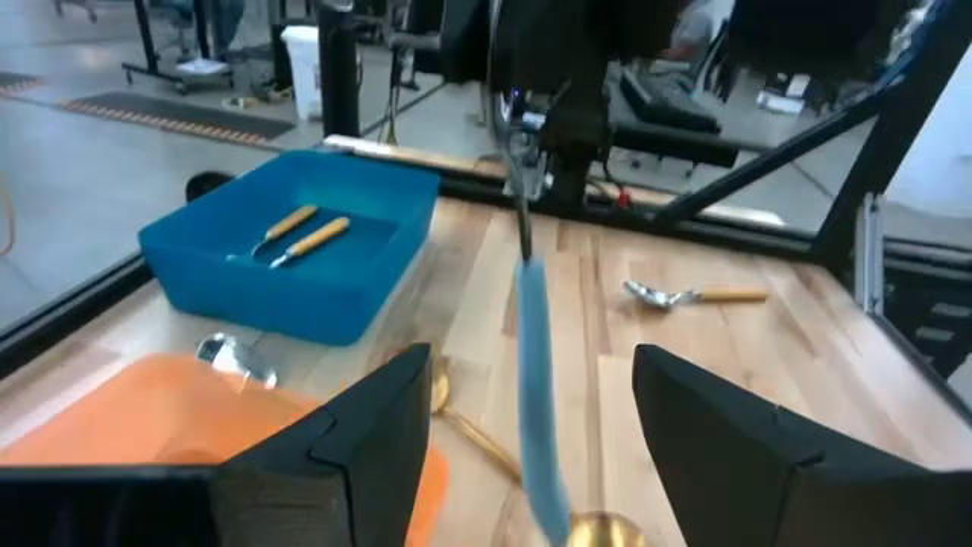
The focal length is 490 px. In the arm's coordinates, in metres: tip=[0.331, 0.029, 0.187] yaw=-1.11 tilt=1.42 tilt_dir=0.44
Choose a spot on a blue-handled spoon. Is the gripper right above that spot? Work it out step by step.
Blue-handled spoon: pixel (535, 373)
Spot straight below the gripper: below the image
Offset right in the image ~ 0.004 m
Offset up in the image ~ 0.016 m
Image right, in the arm's axes = (cos(yaw), sin(yaw)) = (cos(-1.11), sin(-1.11)) = (0.445, -0.896)
Image up, in the arm's axes = (-sin(yaw), cos(yaw)) = (0.896, 0.445)
Move = offset right * image right + offset up * image up = 0.004 * (0.445, -0.896) + 0.016 * (0.896, 0.445) = (0.016, 0.004) m
New position = tip + move = (0.331, 0.029) + (0.016, 0.004) = (0.347, 0.033) m
Distance to move = sqrt(0.016**2 + 0.004**2) = 0.016 m
Lined up (within 0.02 m)? 0.016 < 0.02, so yes
